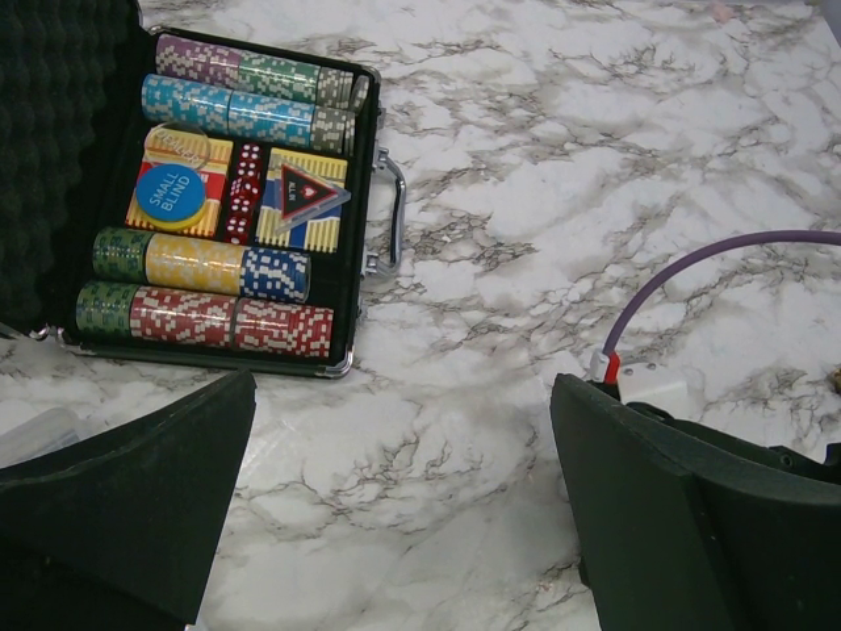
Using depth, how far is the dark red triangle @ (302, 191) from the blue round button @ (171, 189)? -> 101 mm
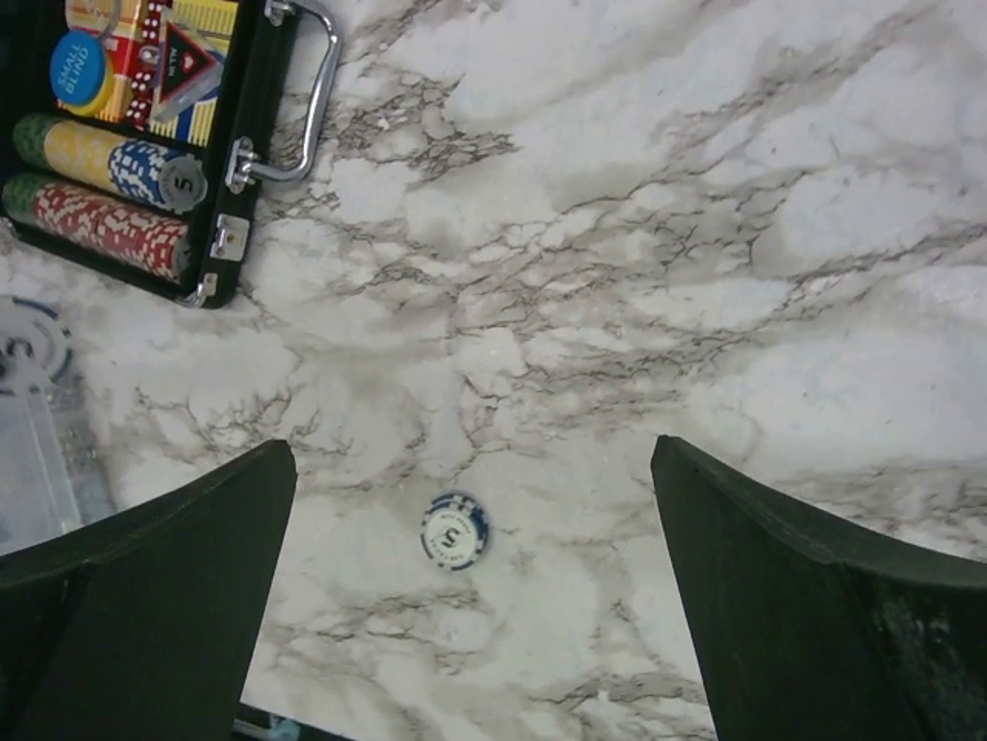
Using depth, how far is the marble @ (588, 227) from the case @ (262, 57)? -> 231 mm
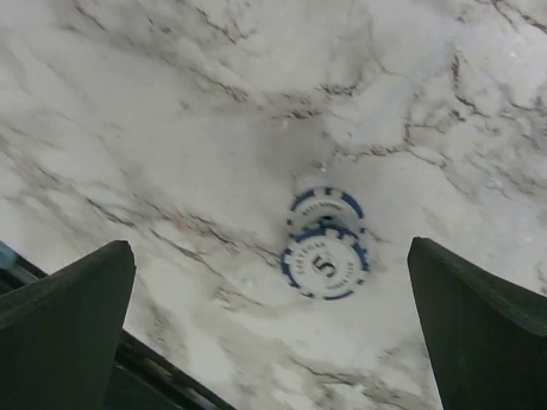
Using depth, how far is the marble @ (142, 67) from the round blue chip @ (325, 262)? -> 131 mm
